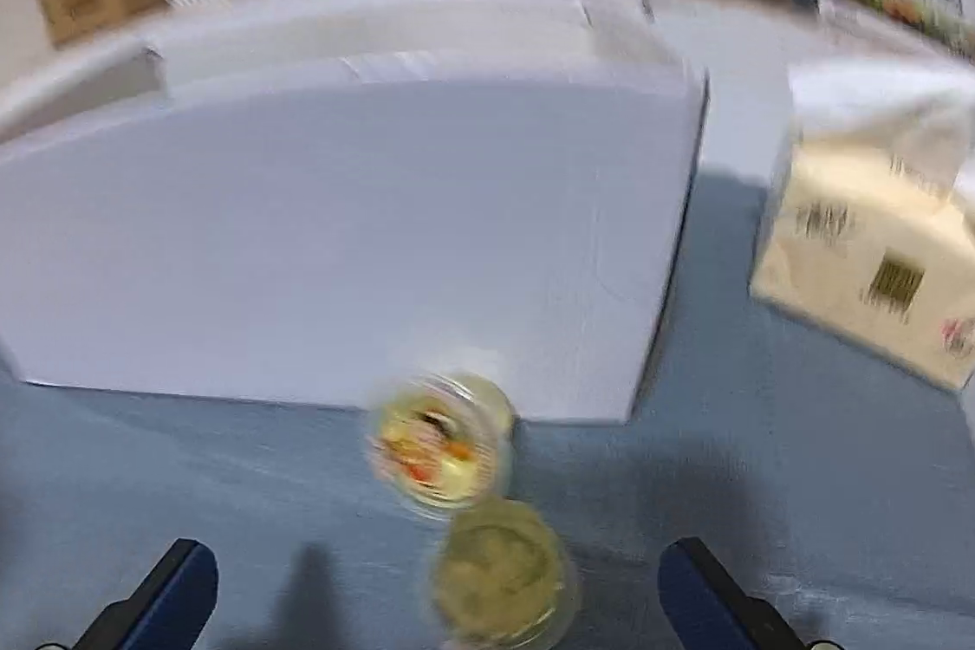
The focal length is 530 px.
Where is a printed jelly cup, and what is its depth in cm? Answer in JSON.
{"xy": [438, 451], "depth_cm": 14.9}
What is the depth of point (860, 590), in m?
0.12
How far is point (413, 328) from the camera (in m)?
0.16
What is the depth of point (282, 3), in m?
0.32
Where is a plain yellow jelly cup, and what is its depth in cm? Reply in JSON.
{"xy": [503, 590], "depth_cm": 12.7}
